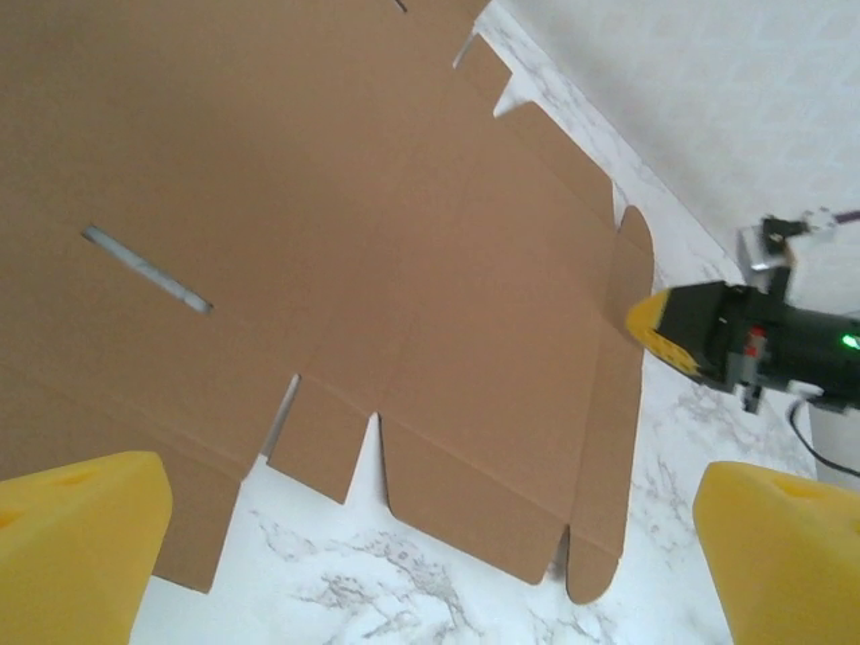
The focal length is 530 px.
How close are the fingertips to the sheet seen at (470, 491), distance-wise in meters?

0.23

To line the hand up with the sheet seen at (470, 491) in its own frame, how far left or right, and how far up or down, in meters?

0.02 right, then 0.17 down

